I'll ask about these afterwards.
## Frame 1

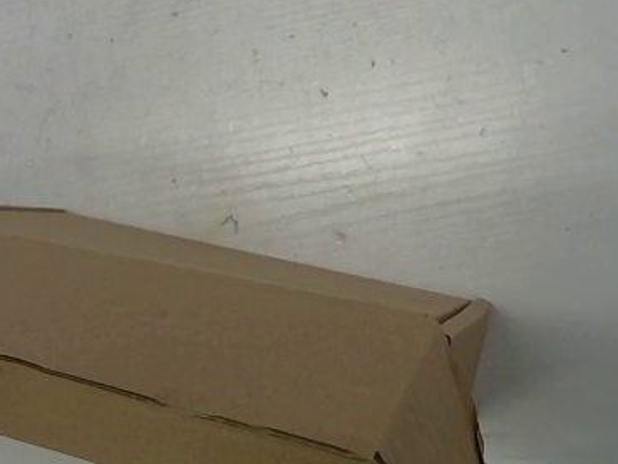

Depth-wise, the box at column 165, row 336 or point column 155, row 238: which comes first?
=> The box at column 165, row 336 is closer.
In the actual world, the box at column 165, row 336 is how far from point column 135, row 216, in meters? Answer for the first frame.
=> 0.096 meters
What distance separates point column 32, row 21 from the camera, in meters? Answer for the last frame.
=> Roughly 0.282 meters.
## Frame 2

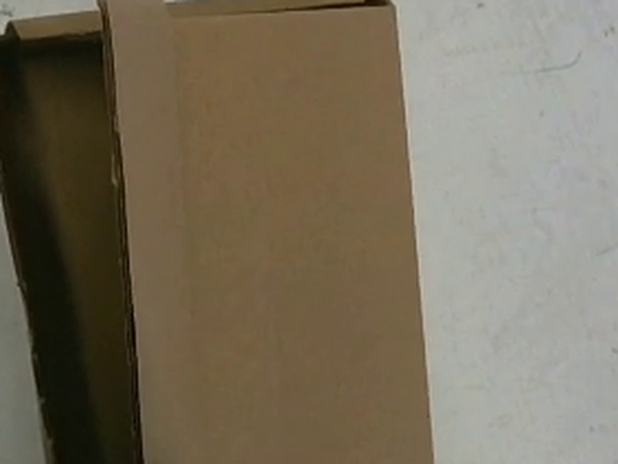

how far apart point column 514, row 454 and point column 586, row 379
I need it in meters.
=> approx 0.037 meters
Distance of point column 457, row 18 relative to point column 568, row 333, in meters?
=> They're about 0.116 meters apart.
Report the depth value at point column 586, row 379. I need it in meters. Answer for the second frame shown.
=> It's roughly 0.327 meters from the lens.
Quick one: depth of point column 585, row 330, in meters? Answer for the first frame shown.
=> I'd estimate 0.208 meters.
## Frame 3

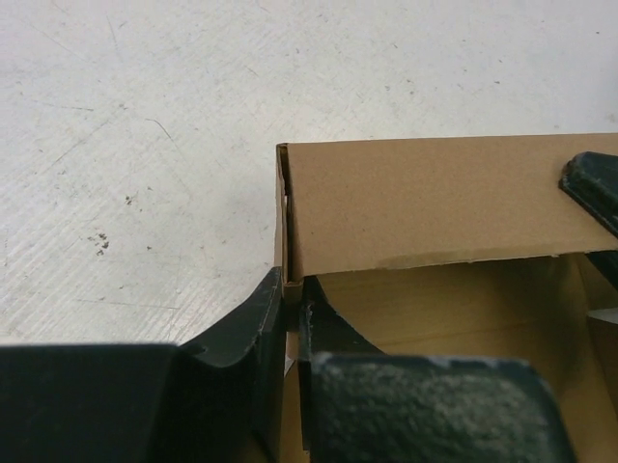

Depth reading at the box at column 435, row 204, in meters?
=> 0.118 meters, roughly.
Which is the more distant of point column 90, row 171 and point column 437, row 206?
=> Point column 90, row 171 is deeper.
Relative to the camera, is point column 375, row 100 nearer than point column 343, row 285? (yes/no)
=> No
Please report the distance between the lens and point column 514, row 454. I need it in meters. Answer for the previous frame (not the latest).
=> Estimated at 0.317 meters.
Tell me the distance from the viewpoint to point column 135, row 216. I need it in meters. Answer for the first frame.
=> It's 0.268 meters away.
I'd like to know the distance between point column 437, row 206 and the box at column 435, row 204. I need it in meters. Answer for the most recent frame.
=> ~0.001 meters
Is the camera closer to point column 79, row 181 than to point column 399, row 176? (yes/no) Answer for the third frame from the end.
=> No
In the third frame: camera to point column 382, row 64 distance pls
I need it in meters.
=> Roughly 0.260 meters from the viewpoint.
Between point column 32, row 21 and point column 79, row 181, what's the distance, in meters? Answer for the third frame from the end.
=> roughly 0.069 meters
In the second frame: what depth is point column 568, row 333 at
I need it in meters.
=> I'd say 0.323 meters.
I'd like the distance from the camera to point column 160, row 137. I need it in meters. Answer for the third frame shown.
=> 0.213 meters from the camera.
